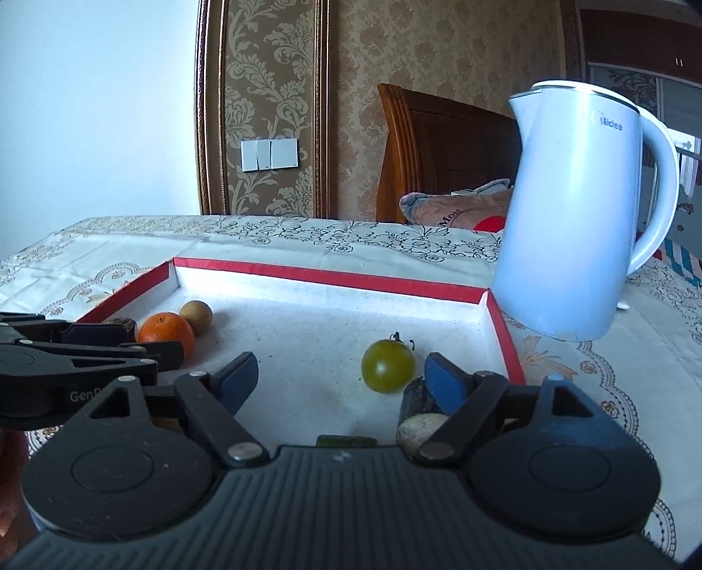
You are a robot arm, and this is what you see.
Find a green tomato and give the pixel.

x=388, y=365

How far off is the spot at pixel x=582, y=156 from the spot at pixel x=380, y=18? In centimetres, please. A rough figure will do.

Around 114 centimetres.

